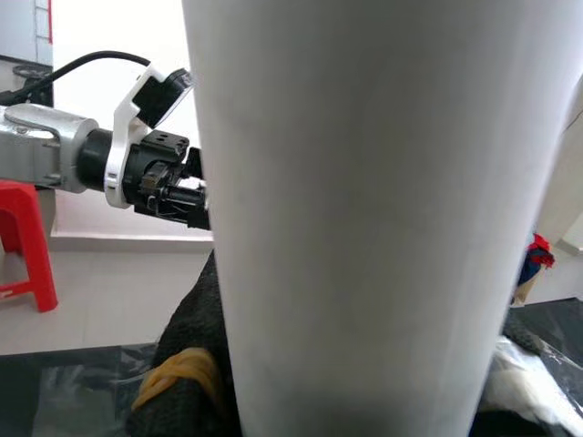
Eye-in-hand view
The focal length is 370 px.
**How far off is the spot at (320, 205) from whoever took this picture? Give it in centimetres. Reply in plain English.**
The spot at (320, 205) is at a depth of 5.1 cm.

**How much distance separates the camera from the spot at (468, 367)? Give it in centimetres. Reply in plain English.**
From the lens, the spot at (468, 367) is about 6.5 cm away.

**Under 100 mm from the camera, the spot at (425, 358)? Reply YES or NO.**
YES.

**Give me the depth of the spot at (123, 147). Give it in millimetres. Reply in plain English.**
Along the camera's viewing axis, the spot at (123, 147) is 265 mm out.

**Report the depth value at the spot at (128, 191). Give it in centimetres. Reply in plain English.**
The camera is separated from the spot at (128, 191) by 27.2 cm.

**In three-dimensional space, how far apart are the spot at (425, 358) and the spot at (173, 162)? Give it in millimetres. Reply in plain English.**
The real-world distance between the spot at (425, 358) and the spot at (173, 162) is approximately 248 mm.

